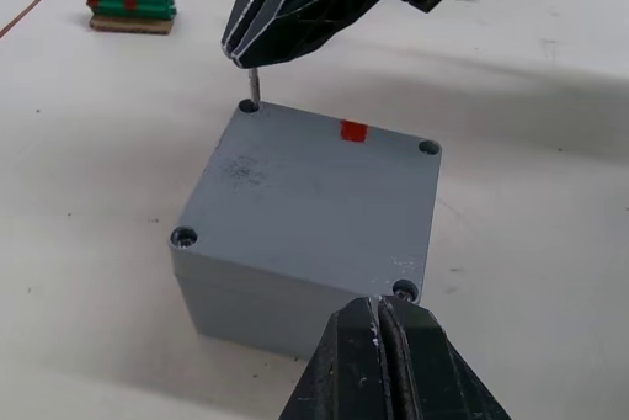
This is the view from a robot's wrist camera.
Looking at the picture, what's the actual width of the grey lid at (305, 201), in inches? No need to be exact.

Close to 3 inches.

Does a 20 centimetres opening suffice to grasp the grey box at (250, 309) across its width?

Yep

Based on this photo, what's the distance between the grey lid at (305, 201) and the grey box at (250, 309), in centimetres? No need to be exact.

Looks like 4 centimetres.

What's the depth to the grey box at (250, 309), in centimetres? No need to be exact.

About 15 centimetres.

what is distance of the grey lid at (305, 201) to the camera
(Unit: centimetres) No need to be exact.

I'd say 15 centimetres.

